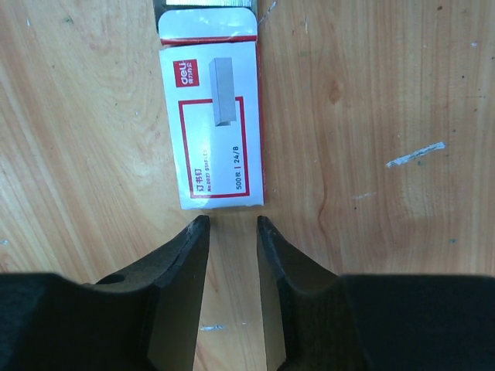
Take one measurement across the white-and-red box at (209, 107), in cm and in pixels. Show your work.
Real span ≈ 3.8 cm
Edges: (167, 110), (259, 105)
Apparent span = √((259 − 167)² + (110 − 105)²) = 92 px
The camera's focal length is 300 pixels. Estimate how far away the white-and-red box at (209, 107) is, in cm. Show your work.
Distance = focal length × real span ÷ apparent span = 300 × 3.8 ÷ 92 = 12.4 cm
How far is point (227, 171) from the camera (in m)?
0.131
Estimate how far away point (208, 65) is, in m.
0.116
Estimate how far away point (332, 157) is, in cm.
13.8
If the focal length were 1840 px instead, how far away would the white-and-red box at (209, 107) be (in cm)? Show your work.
Distance = focal length × real span ÷ apparent span = 1840 × 3.8 ÷ 92 = 76.0 cm
